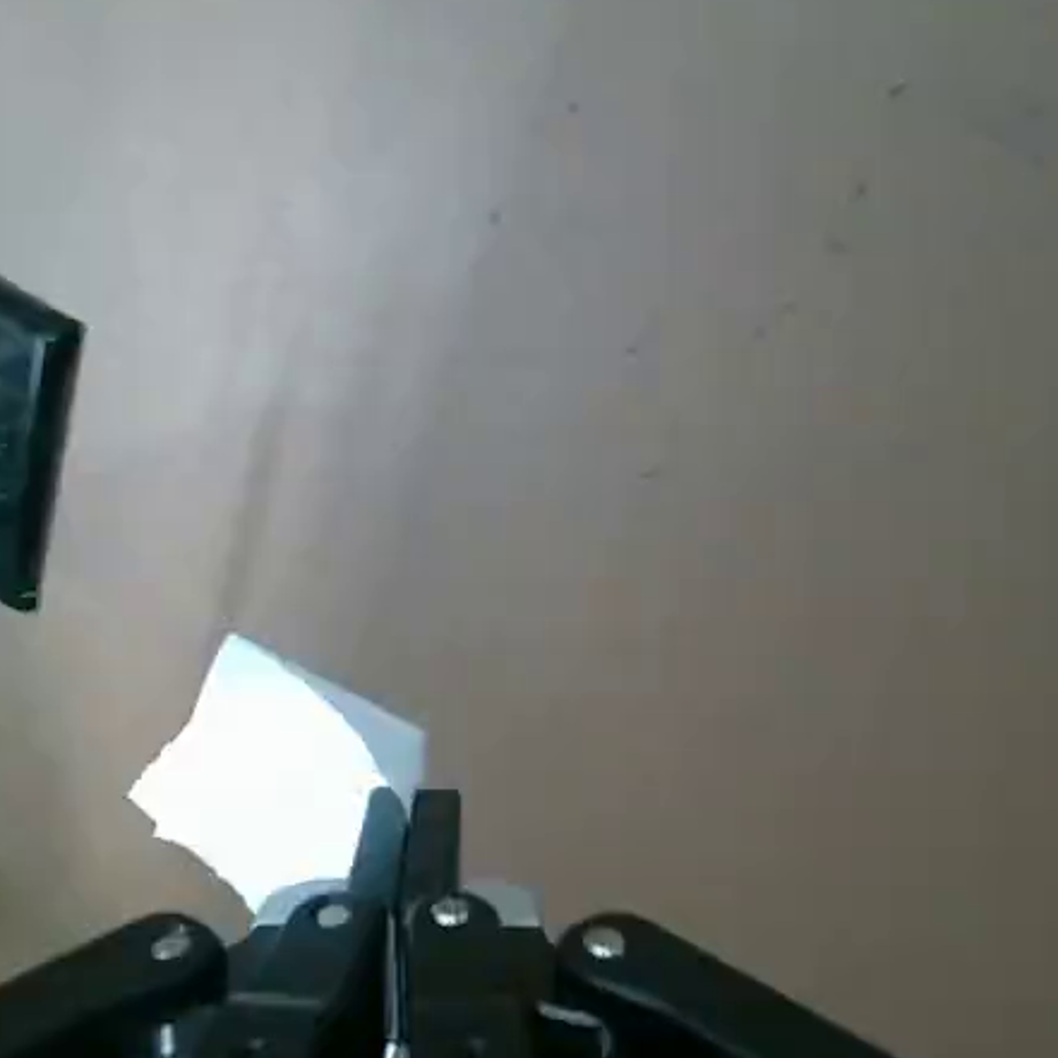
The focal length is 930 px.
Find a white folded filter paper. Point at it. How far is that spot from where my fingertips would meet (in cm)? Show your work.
Where the fingertips would meet: pixel (420, 831), depth ≈ 15.6 cm
White folded filter paper: pixel (277, 768), depth ≈ 17.5 cm
Ahead = object depth − fingertip depth = 17.5 − 15.6 = 1.9 cm
Right of the fingertips ≈ -2.8 cm
Down from the fingertips ≈ -0.5 cm
Total distance = √(ahead² + right² + down²) = √(1.9² + (-2.8)² + (-0.5)²) = 3.4 cm
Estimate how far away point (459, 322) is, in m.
0.429
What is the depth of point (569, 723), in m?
0.455
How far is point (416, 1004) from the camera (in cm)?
8.5
